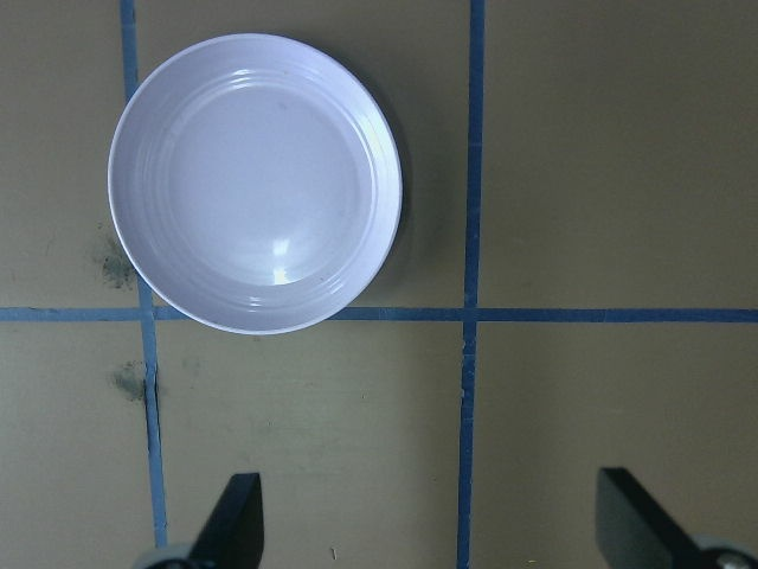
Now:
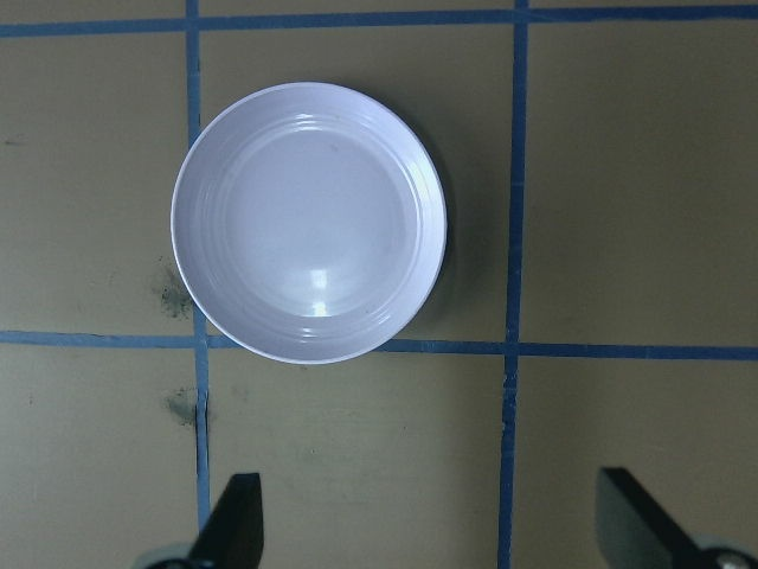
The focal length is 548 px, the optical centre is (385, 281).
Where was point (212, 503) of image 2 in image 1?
[165, 479]
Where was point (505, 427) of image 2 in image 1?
[464, 394]
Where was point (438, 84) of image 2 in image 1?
[392, 38]
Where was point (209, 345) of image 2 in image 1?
[155, 317]
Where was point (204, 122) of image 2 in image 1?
[141, 77]
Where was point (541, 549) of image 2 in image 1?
[501, 513]
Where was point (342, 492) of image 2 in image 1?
[300, 464]
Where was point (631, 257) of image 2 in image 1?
[590, 220]
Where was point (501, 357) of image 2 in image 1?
[460, 323]
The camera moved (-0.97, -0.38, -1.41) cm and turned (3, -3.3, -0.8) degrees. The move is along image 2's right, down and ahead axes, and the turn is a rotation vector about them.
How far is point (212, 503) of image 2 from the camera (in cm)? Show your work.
In image 1: (165, 479)
Lens distortion: small
Corrected for the turn = (165, 479) rotated by (-3, 3.3, 0.8) degrees = (194, 505)
Shift in x = 194 - 212 = -18 px
Pixels from centre = 194 - 385 = -191 px
Depth = (focal length · move right - pixels from centre · move ahead) / shift = (548 · (-0.97) - (-191) · (-1.41)) / (-18) = (-531.56 - 269.31) / (-18) = -800.87 / (-18) = 44.5 cm
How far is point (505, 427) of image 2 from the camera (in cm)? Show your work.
In image 1: (464, 394)
Lens distortion: small
Corrected for the turn = (464, 394) rotated by (-3, 3.3, 0.8) degrees = (496, 427)
Shift in x = 496 - 505 = -9 px, too small to triangulate
Estimated depth ≈ 41.9 cm
